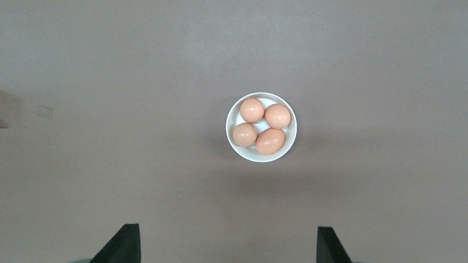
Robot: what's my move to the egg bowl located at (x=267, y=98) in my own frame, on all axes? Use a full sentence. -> Travel 1.7 in to the right, 2.3 in up and 14.5 in forward.
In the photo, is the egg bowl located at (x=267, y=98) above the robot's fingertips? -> Yes.
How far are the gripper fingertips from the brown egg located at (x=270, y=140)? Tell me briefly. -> 13.6 in from the fingertips.
